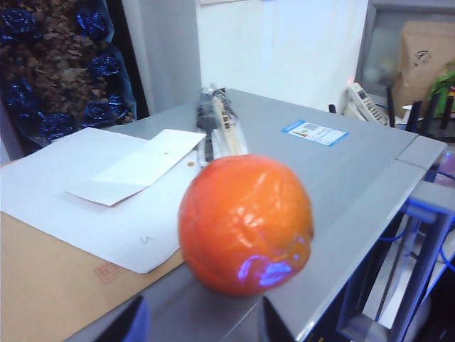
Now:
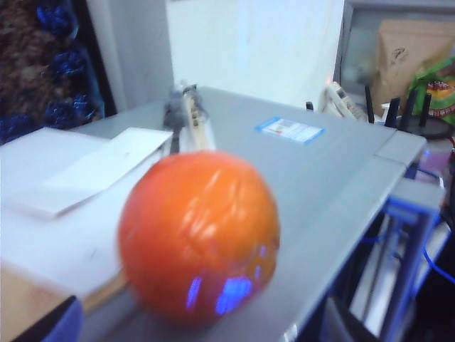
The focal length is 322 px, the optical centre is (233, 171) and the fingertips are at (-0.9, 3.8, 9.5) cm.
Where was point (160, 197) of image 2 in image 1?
[213, 194]
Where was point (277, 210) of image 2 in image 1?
[312, 207]
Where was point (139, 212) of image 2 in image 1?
[198, 206]
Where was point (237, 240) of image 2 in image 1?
[281, 231]
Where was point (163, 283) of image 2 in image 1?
[219, 263]
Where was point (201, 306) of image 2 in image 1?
[249, 282]
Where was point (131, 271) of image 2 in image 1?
[191, 253]
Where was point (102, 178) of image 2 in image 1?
[146, 175]
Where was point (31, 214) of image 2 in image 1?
[88, 205]
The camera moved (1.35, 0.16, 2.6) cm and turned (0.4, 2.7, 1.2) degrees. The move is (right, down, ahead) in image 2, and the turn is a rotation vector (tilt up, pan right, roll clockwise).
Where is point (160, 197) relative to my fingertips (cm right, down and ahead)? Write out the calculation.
Same point in image 1: (213, 194)
Lens distortion: small
Without the rotation = (213, 194) rotated by (-0.4, -2.7, -1.2) degrees = (198, 197)
Disparity in x = 198 - 160 = 38 px
Pixels from centre = 198 - 233 = -35 px
Depth = (focal length * move right - pixels from centre * move ahead) / disparity = (322 * 1.35 - (-35) * 2.6) / 38 = (434.7 - (-91)) / 38 = 525.7 / 38 = 13.8 cm
Right of the camera = (x - centre x) * depth / focal length = (160 - 233) * 13.8 / 322 = -3.1 cm
Down from the camera = (y - centre y) * depth / focal length = (197 - 171) * 13.8 / 322 = 1.1 cm
Offset = (right, down, depth) - fingertips = (-3.1, 1.1, 13.8) - (-0.9, 3.8, 9.5) = (-2.2, -2.7, 4.3) cm
Between the fingers? no
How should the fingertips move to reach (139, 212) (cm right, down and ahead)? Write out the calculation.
Same point in image 1: (198, 206)
Lens distortion: small
Without the rotation = (198, 206) rotated by (-0.4, -2.7, -1.2) degrees = (183, 209)
Disparity in x = 183 - 139 = 44 px
Pixels from centre = 183 - 233 = -50 px
Depth = (focal length * move right - pixels from centre * move ahead) / disparity = (322 * 1.35 - (-50) * 2.6) / 44 = (434.7 - (-130)) / 44 = 564.7 / 44 = 12.8 cm
Right of the camera = (x - centre x) * depth / focal length = (139 - 233) * 12.8 / 322 = -3.7 cm
Down from the camera = (y - centre y) * depth / focal length = (212 - 171) * 12.8 / 322 = 1.6 cm
Offset = (right, down, depth) - fingertips = (-3.7, 1.6, 12.8) - (-0.9, 3.8, 9.5) = (-2.8, -2.2, 3.3) cm
Between the fingers? no
